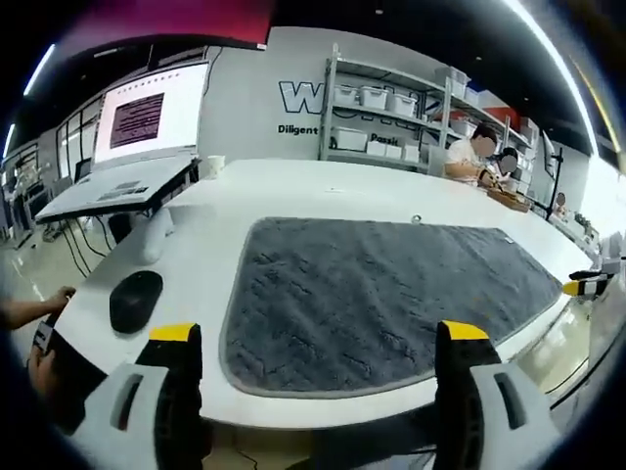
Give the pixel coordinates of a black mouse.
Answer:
[135, 299]

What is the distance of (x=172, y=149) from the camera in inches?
13.37

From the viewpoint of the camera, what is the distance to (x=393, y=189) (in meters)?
0.722

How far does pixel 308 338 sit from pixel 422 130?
3.389 metres

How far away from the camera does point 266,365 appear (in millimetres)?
151

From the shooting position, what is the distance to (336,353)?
169 millimetres

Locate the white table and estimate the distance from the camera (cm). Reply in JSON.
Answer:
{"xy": [284, 186], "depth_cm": 62.4}

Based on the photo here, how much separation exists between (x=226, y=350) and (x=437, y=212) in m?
0.616

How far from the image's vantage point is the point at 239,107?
7.333 ft

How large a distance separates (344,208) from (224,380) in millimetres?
440

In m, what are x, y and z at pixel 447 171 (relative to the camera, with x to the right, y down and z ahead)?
(1.078, -0.517, 1.404)

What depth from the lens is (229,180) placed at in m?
0.667

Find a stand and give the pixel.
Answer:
(175,187)

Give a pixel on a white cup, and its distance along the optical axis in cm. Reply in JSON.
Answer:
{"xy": [210, 166], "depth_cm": 66.9}

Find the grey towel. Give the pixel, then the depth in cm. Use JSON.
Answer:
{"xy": [391, 294], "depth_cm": 24.5}

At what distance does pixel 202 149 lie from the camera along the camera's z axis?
235.4 cm

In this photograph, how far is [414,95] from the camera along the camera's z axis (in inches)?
93.42

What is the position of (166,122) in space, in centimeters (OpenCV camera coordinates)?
(-33.6, -24.9, 32.0)

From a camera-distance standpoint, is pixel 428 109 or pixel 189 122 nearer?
pixel 189 122

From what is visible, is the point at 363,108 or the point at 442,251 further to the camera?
the point at 363,108

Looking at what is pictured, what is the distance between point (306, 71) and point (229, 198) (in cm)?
264.2

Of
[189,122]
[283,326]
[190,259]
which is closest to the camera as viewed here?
[283,326]
